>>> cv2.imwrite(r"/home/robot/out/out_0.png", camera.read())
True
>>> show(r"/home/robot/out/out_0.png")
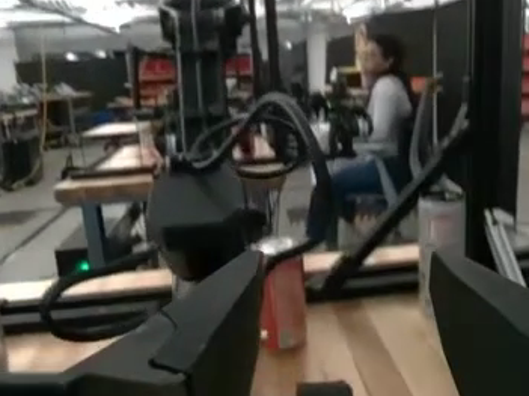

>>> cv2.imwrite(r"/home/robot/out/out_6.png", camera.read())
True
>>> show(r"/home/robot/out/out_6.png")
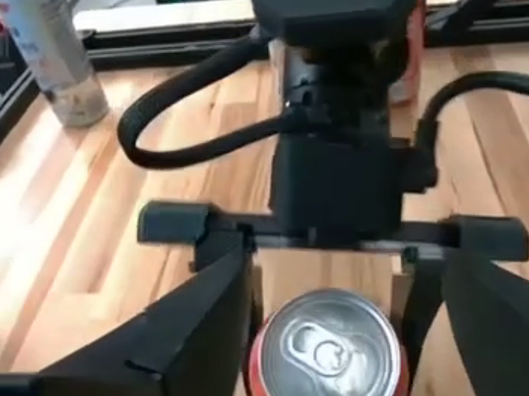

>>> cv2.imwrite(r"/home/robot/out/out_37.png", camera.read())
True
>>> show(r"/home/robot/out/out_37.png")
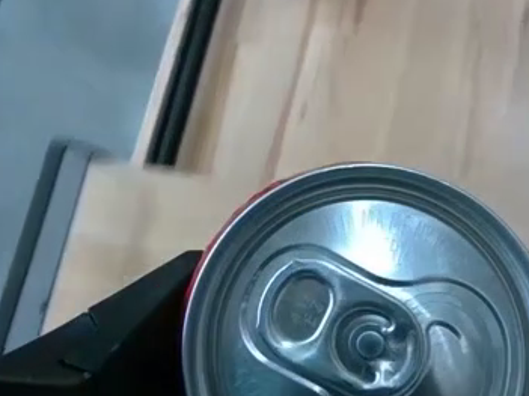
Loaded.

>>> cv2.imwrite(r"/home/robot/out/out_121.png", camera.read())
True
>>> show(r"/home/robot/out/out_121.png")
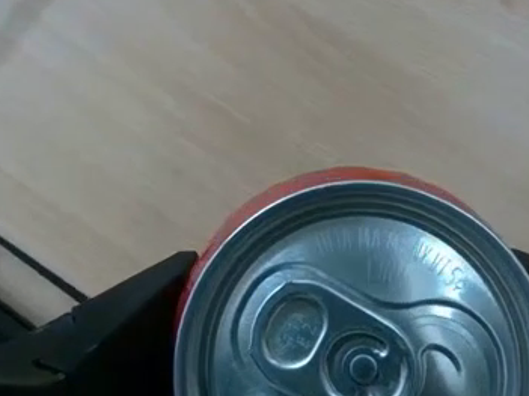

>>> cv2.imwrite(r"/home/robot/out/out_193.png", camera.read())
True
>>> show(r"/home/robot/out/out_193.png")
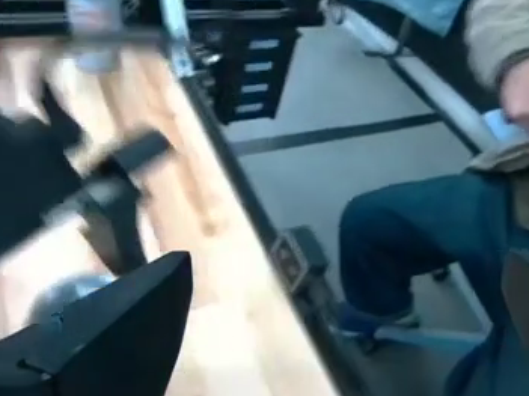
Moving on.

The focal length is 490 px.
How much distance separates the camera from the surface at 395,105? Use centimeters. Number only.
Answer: 226.4
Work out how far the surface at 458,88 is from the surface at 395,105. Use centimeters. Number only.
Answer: 37.2
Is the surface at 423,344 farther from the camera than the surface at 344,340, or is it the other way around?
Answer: surface at 423,344
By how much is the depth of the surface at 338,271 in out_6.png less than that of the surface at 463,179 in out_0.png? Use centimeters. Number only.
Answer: 30.7
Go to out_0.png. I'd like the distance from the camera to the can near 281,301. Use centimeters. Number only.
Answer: 54.7
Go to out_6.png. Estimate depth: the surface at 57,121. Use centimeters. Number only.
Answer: 57.1
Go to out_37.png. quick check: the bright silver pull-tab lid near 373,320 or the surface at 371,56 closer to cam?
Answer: bright silver pull-tab lid near 373,320
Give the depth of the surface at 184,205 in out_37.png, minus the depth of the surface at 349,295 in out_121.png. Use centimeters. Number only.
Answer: 20.5
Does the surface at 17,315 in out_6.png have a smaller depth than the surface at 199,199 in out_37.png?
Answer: nope
